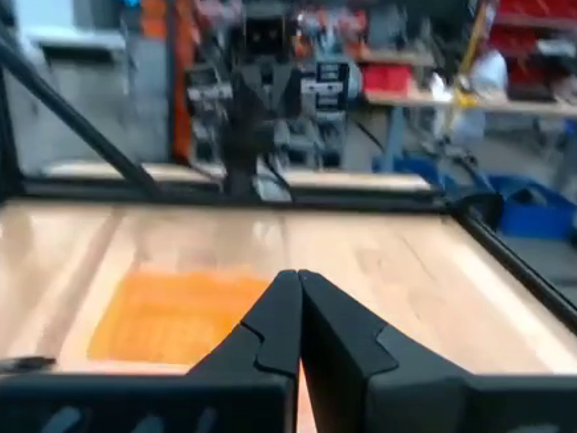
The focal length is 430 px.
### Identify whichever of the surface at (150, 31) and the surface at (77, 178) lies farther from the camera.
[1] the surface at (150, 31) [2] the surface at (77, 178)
[1]

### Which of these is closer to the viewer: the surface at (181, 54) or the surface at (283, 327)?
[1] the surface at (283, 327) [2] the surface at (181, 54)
[1]

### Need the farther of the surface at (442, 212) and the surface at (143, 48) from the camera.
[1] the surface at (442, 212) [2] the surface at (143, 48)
[2]

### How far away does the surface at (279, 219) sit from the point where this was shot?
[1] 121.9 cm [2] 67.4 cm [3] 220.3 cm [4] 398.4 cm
[2]

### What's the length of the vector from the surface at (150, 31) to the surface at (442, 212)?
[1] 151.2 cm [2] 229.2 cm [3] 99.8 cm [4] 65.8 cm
[2]

